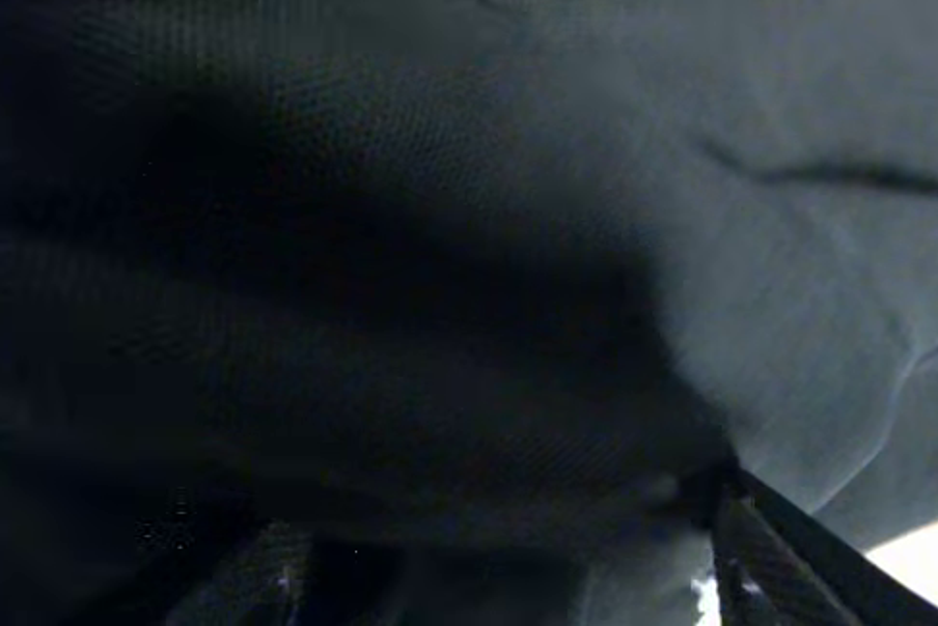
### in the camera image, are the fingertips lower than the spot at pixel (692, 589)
no

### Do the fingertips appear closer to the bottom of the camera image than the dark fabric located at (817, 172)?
yes

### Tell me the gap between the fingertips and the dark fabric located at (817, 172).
roughly 11.6 cm

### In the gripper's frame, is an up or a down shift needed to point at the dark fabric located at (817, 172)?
up

